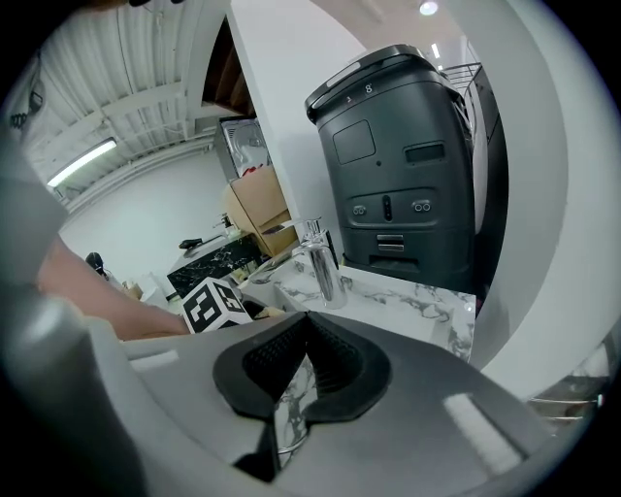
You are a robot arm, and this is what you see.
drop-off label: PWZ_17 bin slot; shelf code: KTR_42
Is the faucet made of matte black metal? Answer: No, it's shiny chrome.
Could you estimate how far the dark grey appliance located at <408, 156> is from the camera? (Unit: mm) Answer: 347
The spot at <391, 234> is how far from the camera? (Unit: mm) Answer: 497
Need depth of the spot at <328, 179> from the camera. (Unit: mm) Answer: 835
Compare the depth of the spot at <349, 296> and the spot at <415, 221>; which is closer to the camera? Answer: spot at <349, 296>
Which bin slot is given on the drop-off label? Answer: The drop-off label gives bin slot PWZ_17.
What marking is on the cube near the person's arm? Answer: Black and white square marker patterns
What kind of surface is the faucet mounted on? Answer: A white marble-patterned countertop
